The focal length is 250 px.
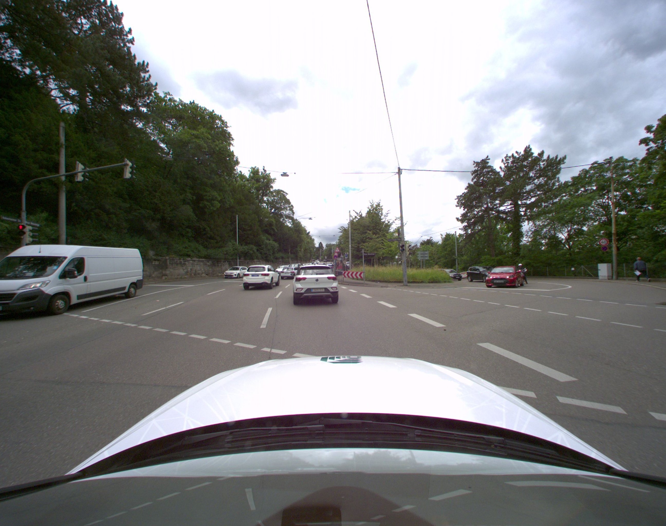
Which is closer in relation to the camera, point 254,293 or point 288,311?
point 288,311

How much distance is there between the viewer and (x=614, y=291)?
1213cm

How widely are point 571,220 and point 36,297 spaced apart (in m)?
36.5

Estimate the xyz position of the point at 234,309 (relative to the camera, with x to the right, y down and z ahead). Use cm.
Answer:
(-364, 168, 882)

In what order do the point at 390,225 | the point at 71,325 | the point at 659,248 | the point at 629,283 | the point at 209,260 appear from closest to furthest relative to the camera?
1. the point at 71,325
2. the point at 629,283
3. the point at 659,248
4. the point at 209,260
5. the point at 390,225

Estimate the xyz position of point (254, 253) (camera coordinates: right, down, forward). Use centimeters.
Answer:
(-1384, -126, 4154)

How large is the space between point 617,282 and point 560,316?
17.0m

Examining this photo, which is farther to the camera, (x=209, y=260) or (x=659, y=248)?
(x=209, y=260)

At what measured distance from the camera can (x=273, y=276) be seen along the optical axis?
17.5 meters

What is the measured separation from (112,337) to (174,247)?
2339cm

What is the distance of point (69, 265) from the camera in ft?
33.0

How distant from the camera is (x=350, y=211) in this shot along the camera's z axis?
35.8 meters

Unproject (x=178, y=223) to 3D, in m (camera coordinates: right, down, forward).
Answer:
(-16.41, -3.86, 25.71)

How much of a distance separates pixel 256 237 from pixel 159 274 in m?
20.2

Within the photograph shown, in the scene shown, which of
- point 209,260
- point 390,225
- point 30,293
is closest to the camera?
point 30,293

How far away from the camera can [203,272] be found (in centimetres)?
2972

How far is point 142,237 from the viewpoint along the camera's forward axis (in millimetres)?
22469

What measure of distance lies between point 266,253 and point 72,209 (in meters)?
30.1

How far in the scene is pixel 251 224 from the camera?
41415mm

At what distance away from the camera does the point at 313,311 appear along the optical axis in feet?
26.5

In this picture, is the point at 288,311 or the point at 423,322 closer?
the point at 423,322

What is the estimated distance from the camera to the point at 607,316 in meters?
6.56

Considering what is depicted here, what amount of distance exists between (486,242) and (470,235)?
3408 mm
